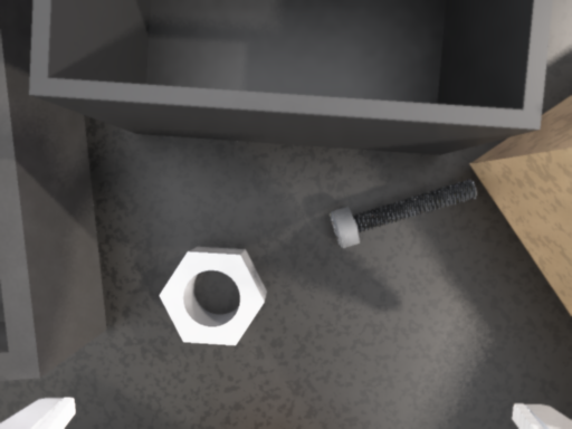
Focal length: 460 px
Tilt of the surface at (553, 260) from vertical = 0 deg
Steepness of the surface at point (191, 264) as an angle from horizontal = 0 deg
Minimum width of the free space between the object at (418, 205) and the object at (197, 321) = 3cm
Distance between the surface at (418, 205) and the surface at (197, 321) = 7cm
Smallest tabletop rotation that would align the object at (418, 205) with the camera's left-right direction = 17 deg
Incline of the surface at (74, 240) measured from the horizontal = 90 deg
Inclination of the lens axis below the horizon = 87 deg
